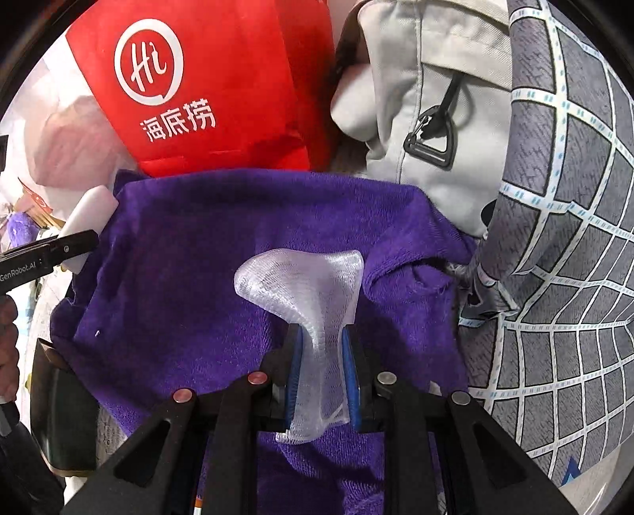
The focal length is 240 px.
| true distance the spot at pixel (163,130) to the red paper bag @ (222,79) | 8.9 centimeters |
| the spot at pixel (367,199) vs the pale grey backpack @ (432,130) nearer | the pale grey backpack @ (432,130) |
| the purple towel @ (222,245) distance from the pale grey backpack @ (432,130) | 17.7 centimeters |
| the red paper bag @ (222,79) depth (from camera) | 11.7 centimeters |
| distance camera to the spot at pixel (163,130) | 16.1 centimeters |
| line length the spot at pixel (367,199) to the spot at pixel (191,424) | 16.1 centimeters |
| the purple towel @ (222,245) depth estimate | 18.8 centimeters |
